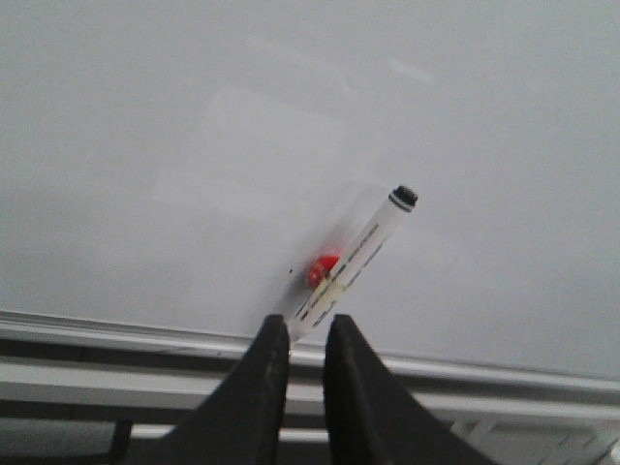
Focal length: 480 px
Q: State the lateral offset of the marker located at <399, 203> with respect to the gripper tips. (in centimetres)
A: The sideways correction needed to align the end effector with the marker located at <399, 203> is 4.9 cm to the right.
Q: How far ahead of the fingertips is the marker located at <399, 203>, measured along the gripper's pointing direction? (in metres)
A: The fingertips would come level with the marker located at <399, 203> after a forward move of 0.140 m.
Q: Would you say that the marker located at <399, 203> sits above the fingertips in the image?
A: Yes.
